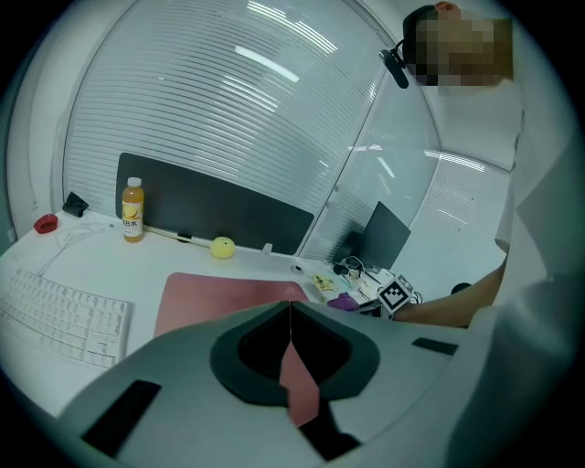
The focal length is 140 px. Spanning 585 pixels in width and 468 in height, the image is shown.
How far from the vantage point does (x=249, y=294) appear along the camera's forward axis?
37.6 cm

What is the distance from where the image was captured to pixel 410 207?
1090 millimetres

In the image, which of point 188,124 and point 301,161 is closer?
point 188,124

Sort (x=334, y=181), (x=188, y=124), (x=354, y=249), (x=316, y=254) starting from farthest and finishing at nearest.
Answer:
1. (x=316, y=254)
2. (x=354, y=249)
3. (x=334, y=181)
4. (x=188, y=124)

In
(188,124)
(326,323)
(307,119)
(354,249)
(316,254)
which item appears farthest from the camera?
(316,254)

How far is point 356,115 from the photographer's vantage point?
0.502 meters

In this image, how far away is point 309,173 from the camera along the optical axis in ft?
1.843

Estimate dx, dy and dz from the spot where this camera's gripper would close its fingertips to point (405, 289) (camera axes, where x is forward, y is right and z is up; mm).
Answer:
(146, 263, -74)

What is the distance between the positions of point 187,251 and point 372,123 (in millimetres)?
1021

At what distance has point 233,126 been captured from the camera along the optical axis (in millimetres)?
373

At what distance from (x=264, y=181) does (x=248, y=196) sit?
9.3 centimetres

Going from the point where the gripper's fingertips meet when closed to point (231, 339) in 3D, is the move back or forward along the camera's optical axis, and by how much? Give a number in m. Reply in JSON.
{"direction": "back", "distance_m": 0.057}

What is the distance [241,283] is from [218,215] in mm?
257

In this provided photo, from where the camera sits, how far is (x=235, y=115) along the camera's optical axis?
0.357 meters

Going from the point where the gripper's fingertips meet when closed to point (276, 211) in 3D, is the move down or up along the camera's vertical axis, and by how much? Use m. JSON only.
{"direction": "up", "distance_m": 0.148}

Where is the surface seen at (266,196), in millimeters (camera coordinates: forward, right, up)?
(500, -87, 142)

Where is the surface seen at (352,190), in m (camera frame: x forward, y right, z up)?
(0.697, 0.341, 0.243)

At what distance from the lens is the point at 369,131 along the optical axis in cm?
56.2

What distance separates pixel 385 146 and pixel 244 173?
816 mm

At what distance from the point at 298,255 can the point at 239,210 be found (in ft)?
1.323

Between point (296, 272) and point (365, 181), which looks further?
point (365, 181)

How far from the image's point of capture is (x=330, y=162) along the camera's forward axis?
0.572 metres

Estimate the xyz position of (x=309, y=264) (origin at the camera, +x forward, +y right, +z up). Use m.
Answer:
(0.723, 0.105, -0.158)

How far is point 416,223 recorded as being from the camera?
1.210 metres

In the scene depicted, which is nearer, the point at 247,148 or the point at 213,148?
the point at 213,148

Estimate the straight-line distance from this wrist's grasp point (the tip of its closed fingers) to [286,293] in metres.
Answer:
0.371

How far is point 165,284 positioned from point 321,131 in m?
0.746
